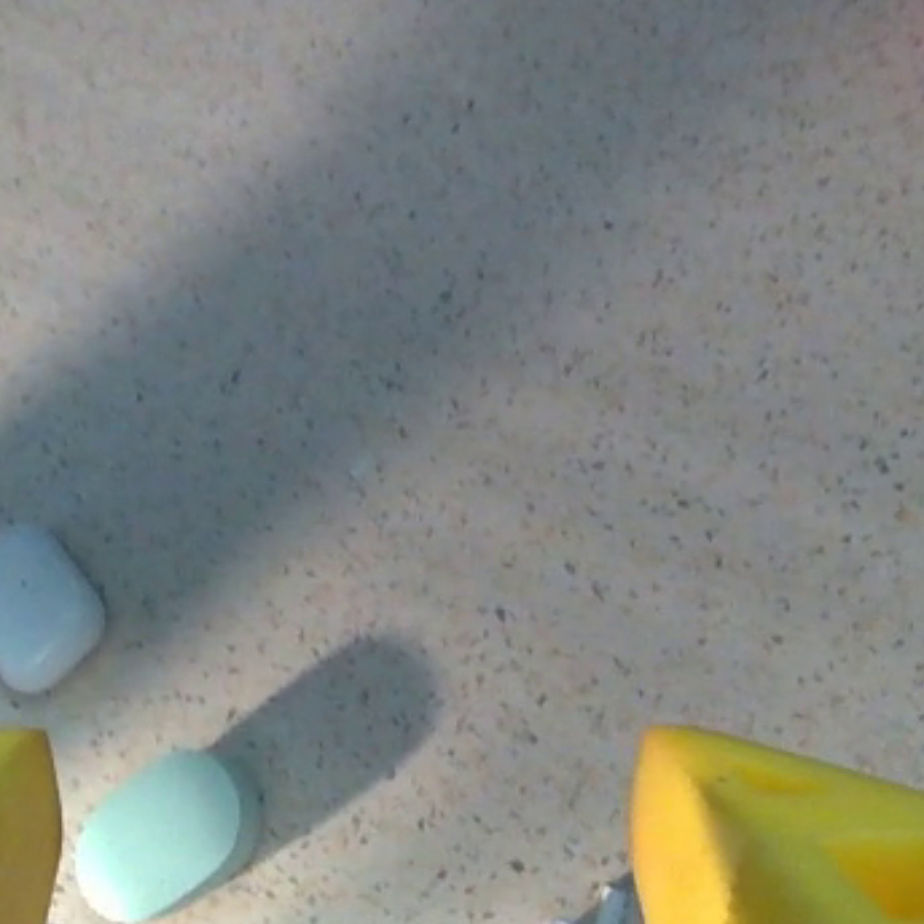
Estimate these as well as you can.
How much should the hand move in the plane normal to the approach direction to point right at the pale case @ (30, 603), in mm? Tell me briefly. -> Go 108 mm to the left and 161 mm down.
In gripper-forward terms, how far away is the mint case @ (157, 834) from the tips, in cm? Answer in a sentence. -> The axial distance from the jaws to the mint case @ (157, 834) is 16.0 cm.
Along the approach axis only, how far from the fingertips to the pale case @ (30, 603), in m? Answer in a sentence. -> The forward distance from the fingertips along the tool axis to the pale case @ (30, 603) is 0.234 m.
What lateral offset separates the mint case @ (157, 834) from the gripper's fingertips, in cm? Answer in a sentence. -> To be in line with the mint case @ (157, 834), the fingertips should slide 5.4 cm to the left.
